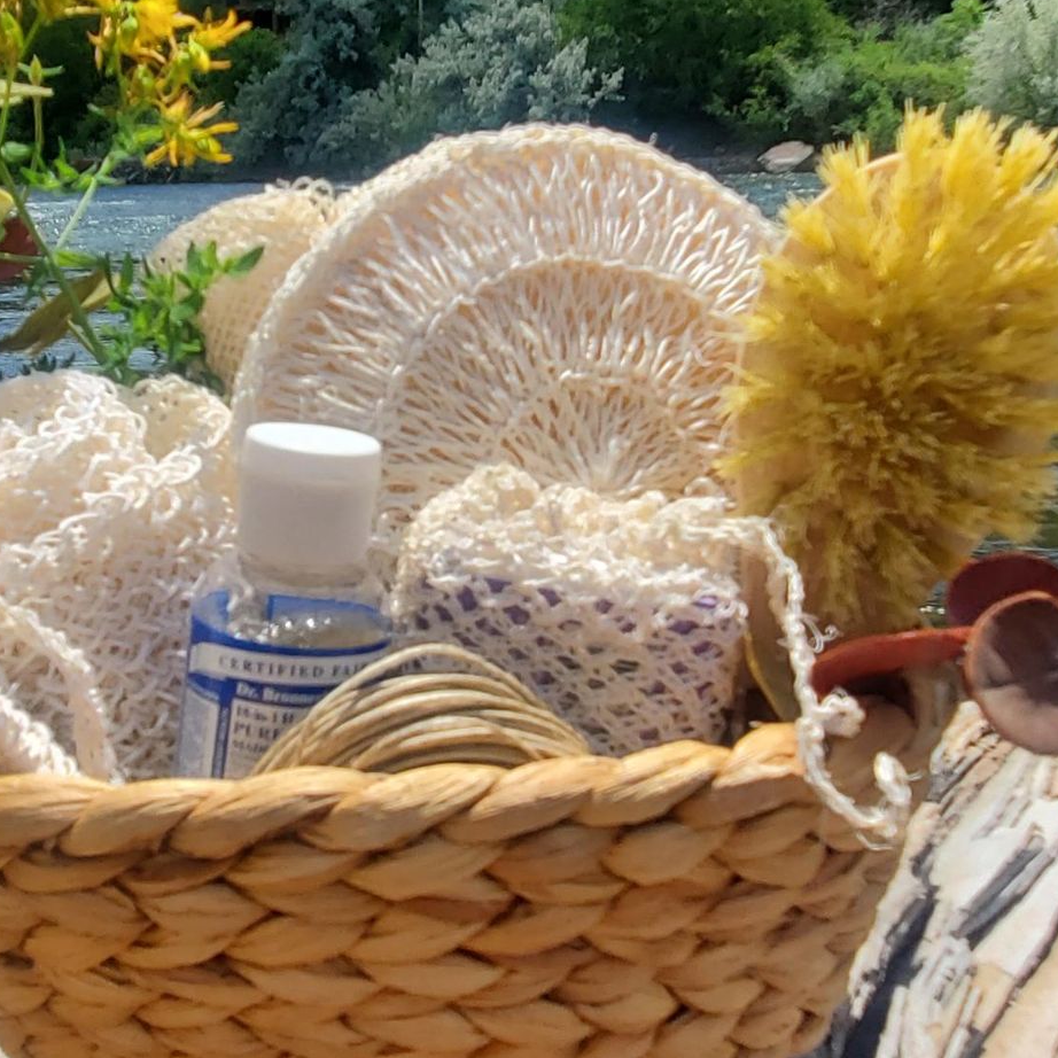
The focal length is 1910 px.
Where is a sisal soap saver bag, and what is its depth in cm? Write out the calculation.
Position in the image: (591, 601)
Edge pixels: (405, 536), (745, 659)
Apparent size = √((745 - 405)² + (659 - 536)²) = 362 px
Physical size ≈ 7.0 cm
Depth = focal length · physical size / apparent size = 1910 · 7.0 / 362 = 36.9 cm
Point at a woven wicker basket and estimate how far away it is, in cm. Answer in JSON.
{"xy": [395, 951], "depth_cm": 31.1}
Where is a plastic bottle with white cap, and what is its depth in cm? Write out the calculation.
Position in the image: (282, 594)
Edge pixels: (225, 771), (340, 432)
Apparent size = √((340 - 225)² + (771 - 432)²) = 358 px
Physical size ≈ 6.8 cm
Depth = focal length · physical size / apparent size = 1910 · 6.8 / 358 = 36.3 cm
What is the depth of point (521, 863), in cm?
30.6
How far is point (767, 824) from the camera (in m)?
0.312
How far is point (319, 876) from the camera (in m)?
0.303
